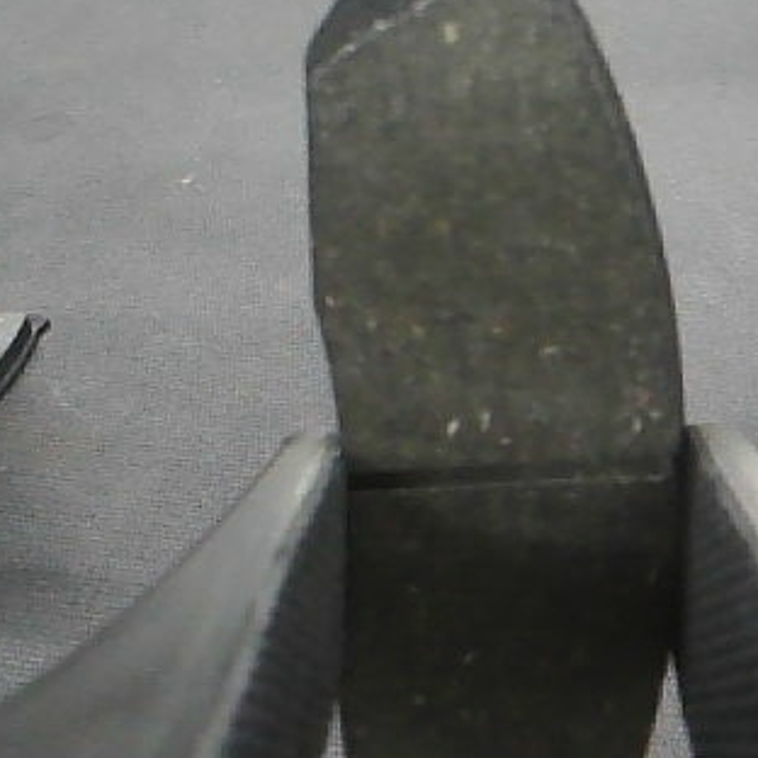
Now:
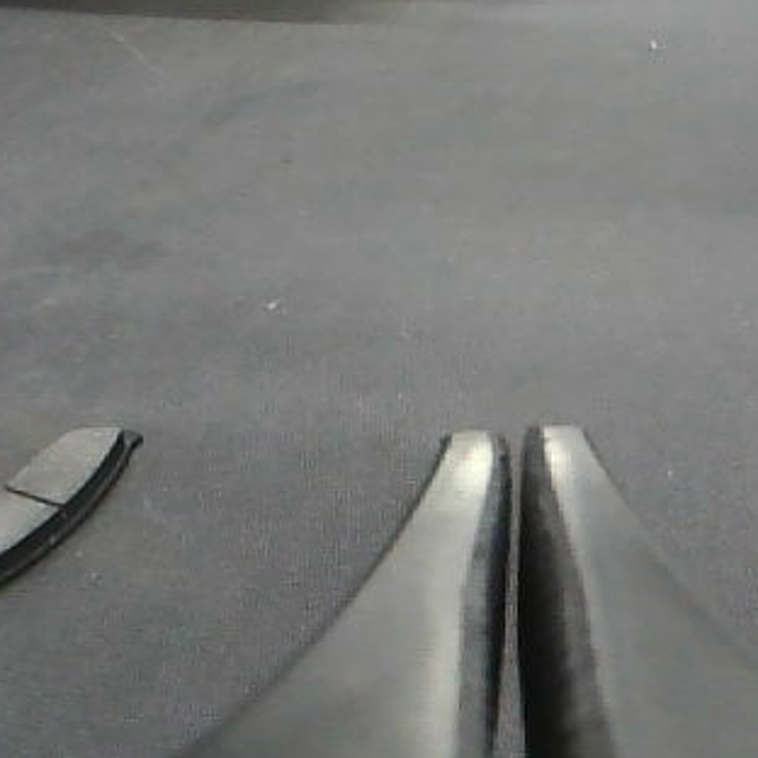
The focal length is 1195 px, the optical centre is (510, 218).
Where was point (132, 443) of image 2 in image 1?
[39, 328]
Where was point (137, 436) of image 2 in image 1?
[44, 320]
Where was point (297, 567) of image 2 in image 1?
[215, 456]
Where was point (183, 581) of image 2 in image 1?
[96, 473]
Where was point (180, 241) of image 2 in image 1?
[87, 111]
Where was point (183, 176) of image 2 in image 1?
[88, 39]
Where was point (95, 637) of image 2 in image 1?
[5, 532]
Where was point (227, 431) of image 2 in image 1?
[140, 314]
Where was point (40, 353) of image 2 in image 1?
out of view
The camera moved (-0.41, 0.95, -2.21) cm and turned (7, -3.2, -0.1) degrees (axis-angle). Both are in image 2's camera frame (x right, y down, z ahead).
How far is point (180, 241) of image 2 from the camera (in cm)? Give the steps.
Same point in image 1: (87, 111)
Lens distortion: small
Corrected for the turn = (87, 111) rotated by (-7, 3.2, 0.1) degrees = (162, 257)
Parallax in x = 162 - 180 = -18 px
Pixels from centre = 162 - 510 = -348 px
Depth = (focal length * move right - pixels from centre * move ahead) / parallax = (1195 * (-0.41) - (-348) * (-2.21)) / (-18) = (-489.95 - 769.08) / (-18) = -1259.03 / (-18) = 69.9 cm
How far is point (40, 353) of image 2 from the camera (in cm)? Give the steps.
Same point in image 1: out of view, so can't triangulate
Estimated depth ≈ 60.0 cm
